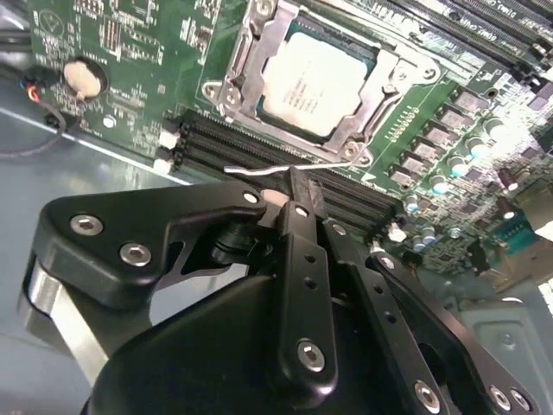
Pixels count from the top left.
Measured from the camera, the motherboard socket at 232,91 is 17.6 cm away.
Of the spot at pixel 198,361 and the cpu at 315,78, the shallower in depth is the spot at pixel 198,361.
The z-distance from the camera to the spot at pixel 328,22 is 14.9 cm.
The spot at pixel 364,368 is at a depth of 7.5 cm.
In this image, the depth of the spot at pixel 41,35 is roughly 17.7 cm.
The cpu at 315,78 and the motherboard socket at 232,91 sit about 4.3 cm from each other.
